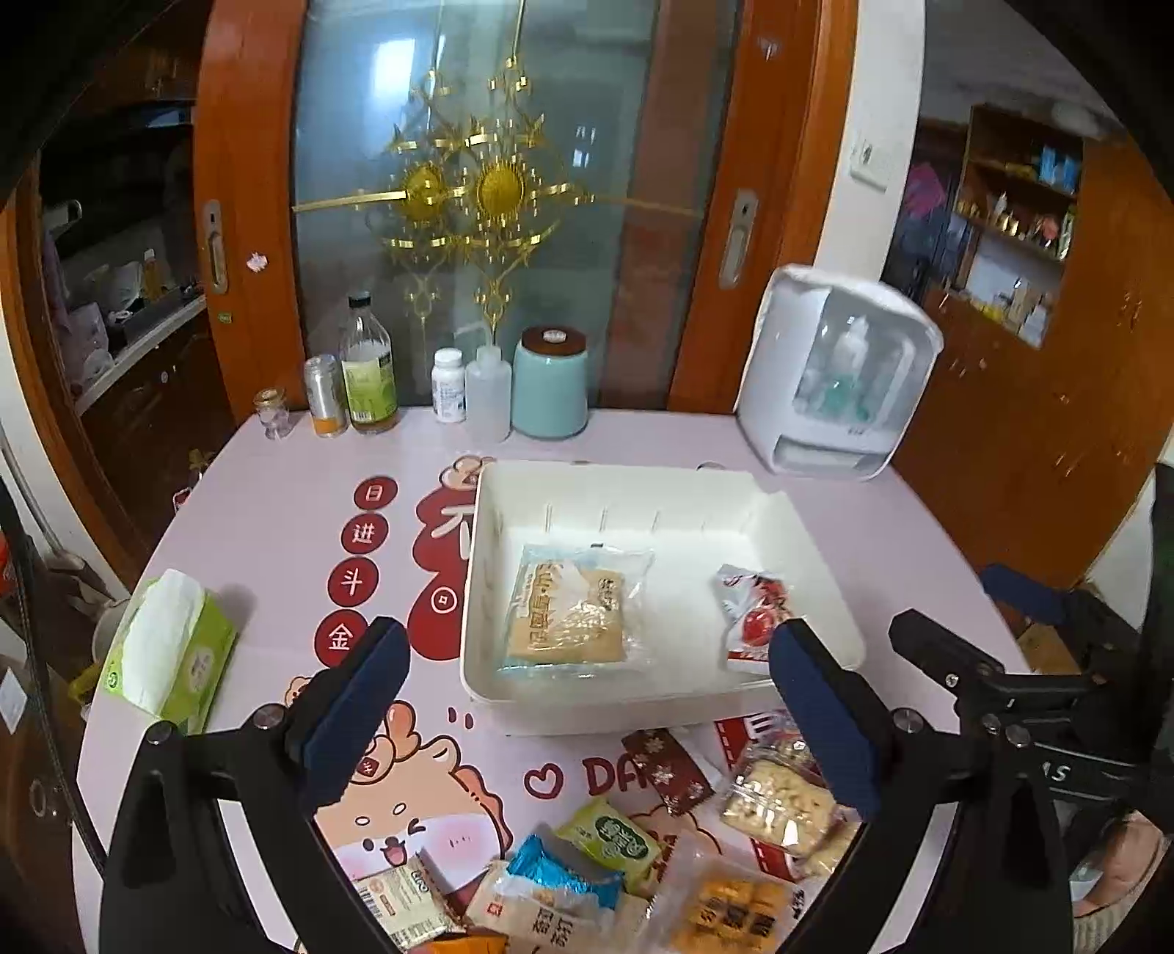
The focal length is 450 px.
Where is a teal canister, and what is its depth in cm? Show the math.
Position in the image: (551, 381)
Opposite edges: (550, 326), (550, 439)
Apparent size = 439 − 326 = 113 px
Physical size ≈ 15.5 cm
Depth = focal length × physical size ÷ apparent size = 450 × 15.5 ÷ 113 = 61.7 cm
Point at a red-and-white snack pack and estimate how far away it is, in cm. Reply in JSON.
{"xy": [755, 612], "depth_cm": 36.1}
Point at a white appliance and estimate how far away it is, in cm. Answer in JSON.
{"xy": [836, 390], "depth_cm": 55.7}
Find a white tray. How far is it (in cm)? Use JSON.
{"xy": [624, 712], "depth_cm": 28.3}
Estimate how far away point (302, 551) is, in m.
0.418
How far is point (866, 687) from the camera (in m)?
0.073
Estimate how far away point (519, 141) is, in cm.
44.8
